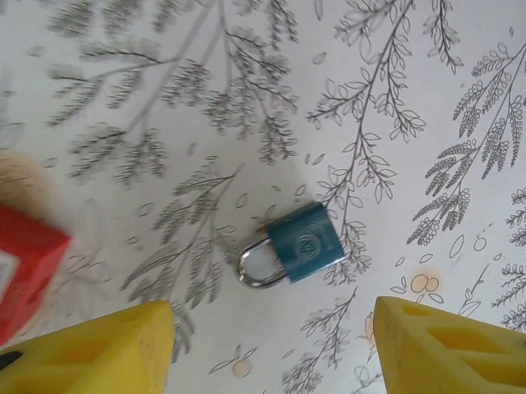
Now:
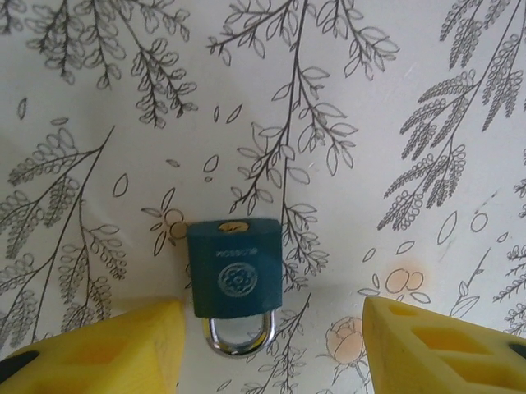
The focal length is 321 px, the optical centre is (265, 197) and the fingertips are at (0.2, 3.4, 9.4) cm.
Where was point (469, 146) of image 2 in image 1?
[472, 189]
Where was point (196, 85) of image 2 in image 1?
[297, 140]
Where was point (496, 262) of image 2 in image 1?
[493, 275]
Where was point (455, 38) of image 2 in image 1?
[463, 118]
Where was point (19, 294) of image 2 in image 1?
[164, 269]
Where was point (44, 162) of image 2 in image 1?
[197, 182]
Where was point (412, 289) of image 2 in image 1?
[430, 290]
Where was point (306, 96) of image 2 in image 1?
[364, 150]
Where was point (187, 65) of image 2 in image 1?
[293, 128]
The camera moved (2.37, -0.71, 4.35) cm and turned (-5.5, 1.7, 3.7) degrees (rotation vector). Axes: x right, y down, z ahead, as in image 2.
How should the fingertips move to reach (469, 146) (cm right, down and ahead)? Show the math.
Same point in image 1: (472, 189)
Lens distortion: small, but the shift is too small to rely on once the turn is undone
Depth by eye ~ 9.4 cm
Right of the camera = (x - centre x) * depth / focal length = (469 - 265) * 9.4 / 321 = 6.0 cm
Down from the camera = (y - centre y) * depth / focal length = (146 - 197) * 9.4 / 321 = -1.5 cm
Offset = (right, down, depth) - fingertips = (6.0, -1.5, 9.4) - (0.2, 3.4, 9.4) = (5.8, -4.9, 0.0) cm
Between the fingers? no
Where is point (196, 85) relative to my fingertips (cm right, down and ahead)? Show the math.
Same point in image 1: (297, 140)
Lens distortion: small
Without the rotation = (297, 140) rotated by (5.5, -1.7, -3.7) degrees = (283, 106)
Shift in x = 283 - 196 = 87 px
Pixels from centre = 283 - 265 = 18 px
Depth = (focal length * move right - pixels from centre * move ahead) / shift = (321 * 2.37 - 18 * 4.35) / 87 = (760.77 - 78.3) / 87 = 682.47 / 87 = 7.8 cm
Right of the camera = (x - centre x) * depth / focal length = (196 - 265) * 7.8 / 321 = -1.7 cm
Down from the camera = (y - centre y) * depth / focal length = (85 - 197) * 7.8 / 321 = -2.7 cm
Offset = (right, down, depth) - fingertips = (-1.7, -2.7, 7.8) - (0.2, 3.4, 9.4) = (-1.9, -6.1, -1.6) cm
Between the fingers? no
